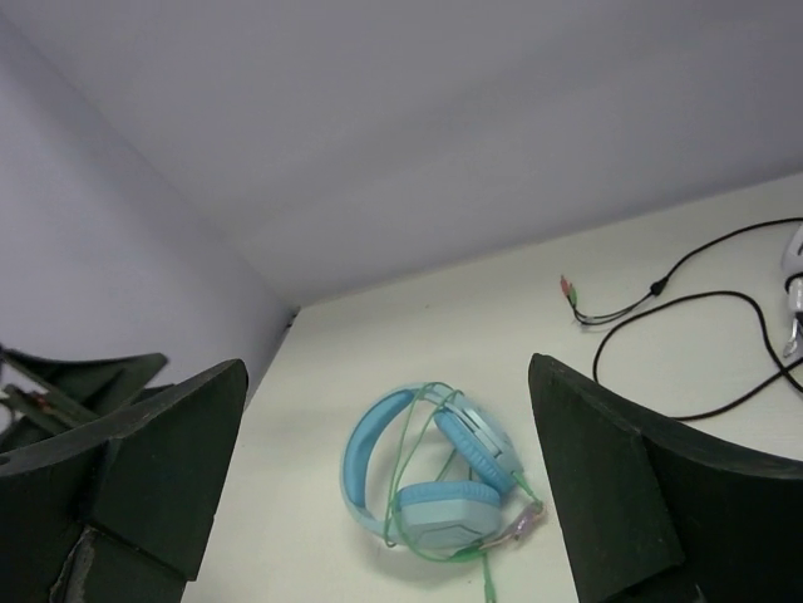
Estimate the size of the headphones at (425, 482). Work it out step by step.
Physical size ≈ 16.6 cm
Endpoints: (396, 541), (467, 399)
Size in the image = √((467 − 396)² + (541 − 399)²) = 159 px
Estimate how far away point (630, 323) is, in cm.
61.1
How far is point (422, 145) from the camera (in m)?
0.773
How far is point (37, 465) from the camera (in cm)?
7.3
